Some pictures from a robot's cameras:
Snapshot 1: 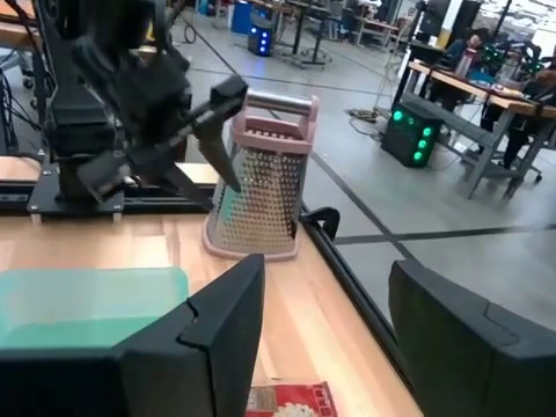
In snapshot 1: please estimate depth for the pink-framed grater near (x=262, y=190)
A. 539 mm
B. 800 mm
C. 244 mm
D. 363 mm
A.
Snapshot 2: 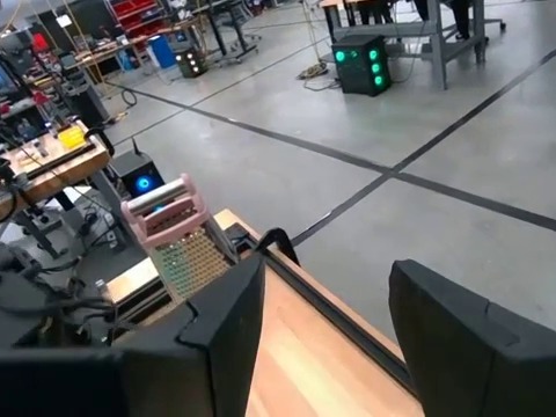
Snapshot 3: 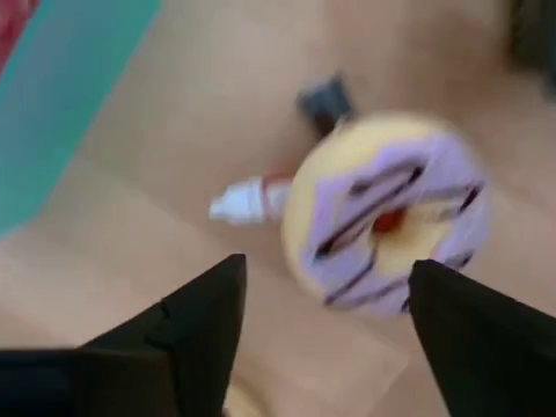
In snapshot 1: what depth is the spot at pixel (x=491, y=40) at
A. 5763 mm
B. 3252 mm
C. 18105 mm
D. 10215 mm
B.
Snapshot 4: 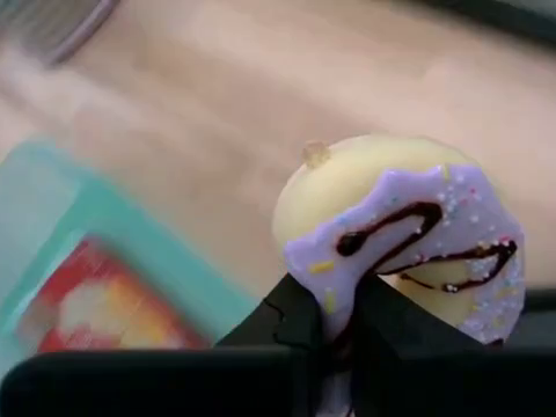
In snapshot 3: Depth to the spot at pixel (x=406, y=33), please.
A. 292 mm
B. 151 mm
B.
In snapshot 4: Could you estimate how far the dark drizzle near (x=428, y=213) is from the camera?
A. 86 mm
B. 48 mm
A.
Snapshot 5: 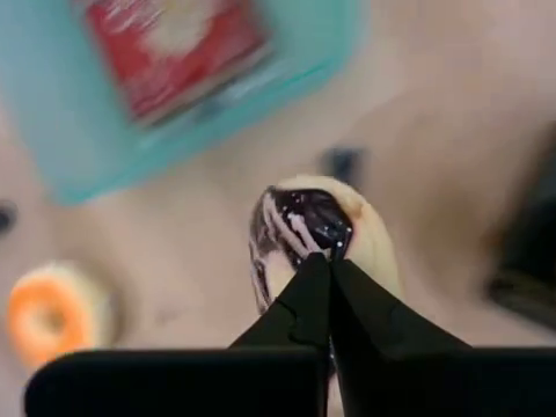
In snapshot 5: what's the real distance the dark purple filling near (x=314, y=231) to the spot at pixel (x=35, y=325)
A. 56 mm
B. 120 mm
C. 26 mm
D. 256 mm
D.
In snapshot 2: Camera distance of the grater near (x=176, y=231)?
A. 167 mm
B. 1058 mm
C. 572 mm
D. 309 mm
C.
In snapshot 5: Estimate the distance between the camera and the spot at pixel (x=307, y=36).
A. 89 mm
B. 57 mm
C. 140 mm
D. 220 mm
D.
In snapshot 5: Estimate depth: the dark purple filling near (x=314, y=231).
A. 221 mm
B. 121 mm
B.
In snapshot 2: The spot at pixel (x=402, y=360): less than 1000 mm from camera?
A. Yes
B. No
A.
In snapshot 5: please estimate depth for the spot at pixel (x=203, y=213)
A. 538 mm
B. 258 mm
B.
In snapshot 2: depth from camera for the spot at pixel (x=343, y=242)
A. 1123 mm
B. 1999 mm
B.
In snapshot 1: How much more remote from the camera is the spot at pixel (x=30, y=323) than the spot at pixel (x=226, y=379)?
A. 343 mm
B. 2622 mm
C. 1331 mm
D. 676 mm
A.
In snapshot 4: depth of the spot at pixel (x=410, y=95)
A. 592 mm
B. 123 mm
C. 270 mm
C.
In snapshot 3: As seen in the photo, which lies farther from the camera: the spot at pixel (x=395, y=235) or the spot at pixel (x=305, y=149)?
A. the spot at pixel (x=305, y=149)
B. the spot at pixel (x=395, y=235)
A.
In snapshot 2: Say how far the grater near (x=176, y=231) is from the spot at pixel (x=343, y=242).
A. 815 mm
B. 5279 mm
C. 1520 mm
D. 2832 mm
C.
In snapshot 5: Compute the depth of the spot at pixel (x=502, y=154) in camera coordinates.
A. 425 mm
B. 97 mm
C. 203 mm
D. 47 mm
C.
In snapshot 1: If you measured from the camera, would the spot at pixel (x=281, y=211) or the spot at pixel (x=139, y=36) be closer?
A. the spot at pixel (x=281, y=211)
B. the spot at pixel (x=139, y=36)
B.
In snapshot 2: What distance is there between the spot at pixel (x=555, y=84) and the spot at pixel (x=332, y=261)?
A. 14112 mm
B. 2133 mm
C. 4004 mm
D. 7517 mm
B.
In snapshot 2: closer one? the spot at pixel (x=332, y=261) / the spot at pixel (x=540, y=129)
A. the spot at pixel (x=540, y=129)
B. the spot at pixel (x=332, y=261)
B.
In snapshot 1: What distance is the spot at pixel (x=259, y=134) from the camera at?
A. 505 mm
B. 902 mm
A.
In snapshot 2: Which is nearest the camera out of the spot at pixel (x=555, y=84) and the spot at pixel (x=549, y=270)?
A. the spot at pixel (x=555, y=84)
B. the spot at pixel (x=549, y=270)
B.
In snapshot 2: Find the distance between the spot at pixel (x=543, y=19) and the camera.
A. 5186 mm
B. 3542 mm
B.
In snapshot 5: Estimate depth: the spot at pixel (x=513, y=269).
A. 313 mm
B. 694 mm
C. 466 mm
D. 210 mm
D.
